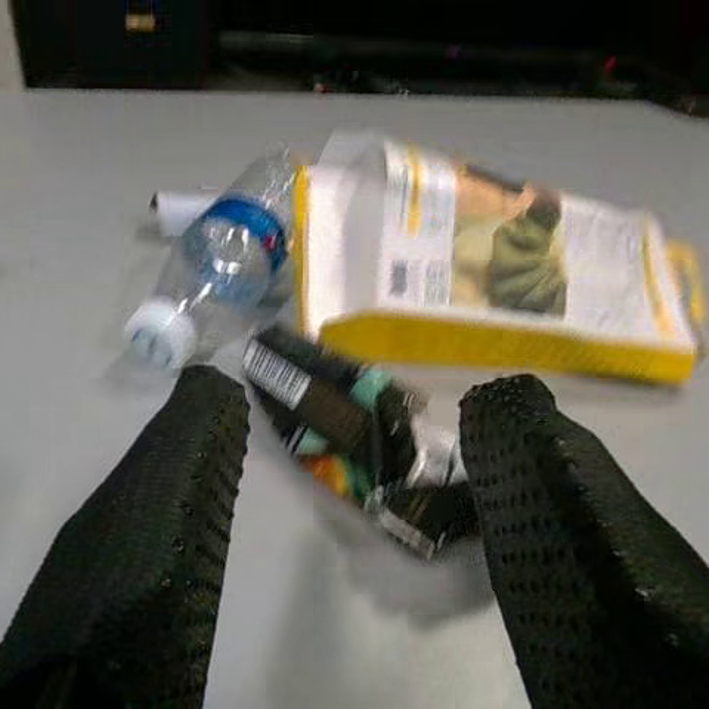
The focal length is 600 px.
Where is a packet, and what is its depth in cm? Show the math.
Position in the image: (436, 262)
Edge pixels: (492, 365), (505, 179)
Span in pixels = sqrt((505 - 492)**2 + (365 - 179)**2) = 186 px
Real span ~ 8.5 cm
Depth = focal length * real span / span in pixels = 600 * 8.5 / 186 = 27.4 cm
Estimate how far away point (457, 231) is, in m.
0.263
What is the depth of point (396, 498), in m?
0.185
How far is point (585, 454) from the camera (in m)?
0.073
